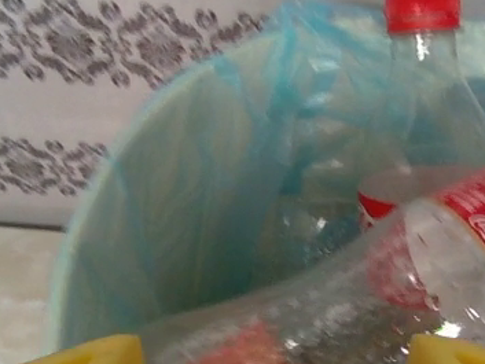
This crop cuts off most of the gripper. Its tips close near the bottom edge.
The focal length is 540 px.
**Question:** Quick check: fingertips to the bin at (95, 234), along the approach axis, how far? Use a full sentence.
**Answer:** The approach depth from the fingertips to the bin at (95, 234) is about 2.7 inches.

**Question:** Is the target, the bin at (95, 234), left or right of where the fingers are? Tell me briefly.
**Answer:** The bin at (95, 234) lies to the gripper's left.

